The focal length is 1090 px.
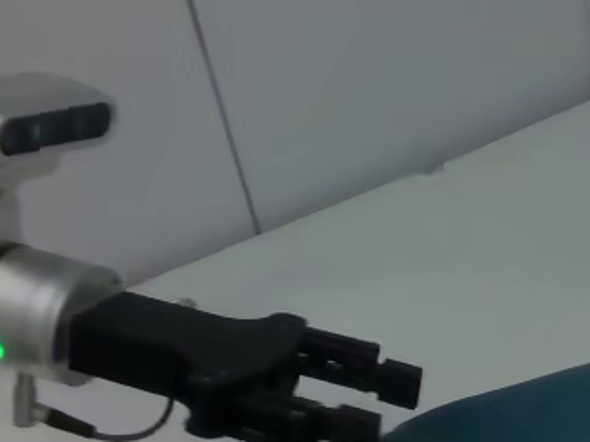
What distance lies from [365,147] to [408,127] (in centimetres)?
4.8

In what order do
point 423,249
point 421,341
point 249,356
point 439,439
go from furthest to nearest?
point 423,249 > point 421,341 > point 439,439 > point 249,356

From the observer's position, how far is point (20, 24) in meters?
0.868

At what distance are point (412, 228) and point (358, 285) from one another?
0.330ft

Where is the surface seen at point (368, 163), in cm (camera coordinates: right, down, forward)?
(6.9, -5.4, 102.1)

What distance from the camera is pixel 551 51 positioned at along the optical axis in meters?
1.069

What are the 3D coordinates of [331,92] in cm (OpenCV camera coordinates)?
(3.2, -11.6, 98.4)

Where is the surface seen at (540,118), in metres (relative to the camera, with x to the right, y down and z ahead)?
(0.248, -0.104, 1.088)

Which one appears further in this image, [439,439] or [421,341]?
[421,341]

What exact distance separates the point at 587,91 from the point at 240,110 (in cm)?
37.7

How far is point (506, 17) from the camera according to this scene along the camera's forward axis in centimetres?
103.4

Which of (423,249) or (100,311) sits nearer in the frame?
(100,311)

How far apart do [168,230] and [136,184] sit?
50 mm

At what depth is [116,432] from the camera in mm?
720

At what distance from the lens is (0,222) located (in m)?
0.547

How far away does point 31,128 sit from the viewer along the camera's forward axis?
0.525m

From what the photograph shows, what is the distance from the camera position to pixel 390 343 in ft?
2.405

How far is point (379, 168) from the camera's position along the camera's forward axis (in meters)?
1.026

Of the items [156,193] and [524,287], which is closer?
[524,287]

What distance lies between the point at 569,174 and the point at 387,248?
181 mm

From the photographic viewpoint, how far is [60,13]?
0.876m

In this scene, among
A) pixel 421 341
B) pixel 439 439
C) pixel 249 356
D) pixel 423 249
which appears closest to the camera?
pixel 249 356

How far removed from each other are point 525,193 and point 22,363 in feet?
1.657
